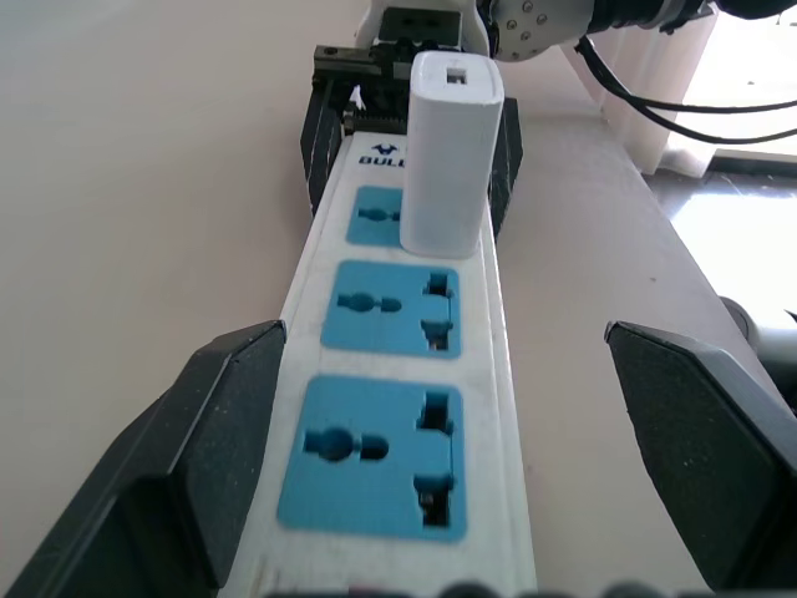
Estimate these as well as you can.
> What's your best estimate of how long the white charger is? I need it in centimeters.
Somewhere around 5.8cm.
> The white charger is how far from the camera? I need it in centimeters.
The camera is 12.5cm from the white charger.
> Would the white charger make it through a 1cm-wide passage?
No.
